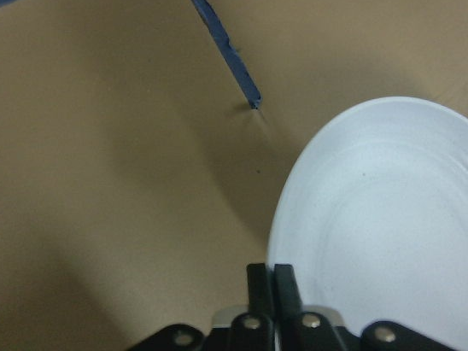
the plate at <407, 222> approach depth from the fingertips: 5 cm
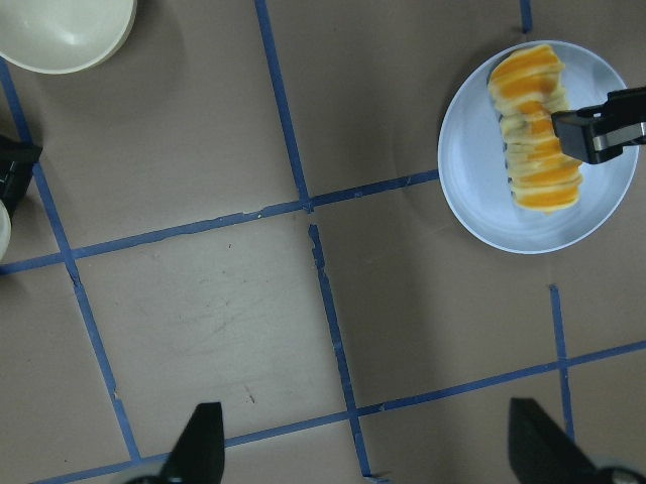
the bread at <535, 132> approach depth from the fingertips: 28 cm
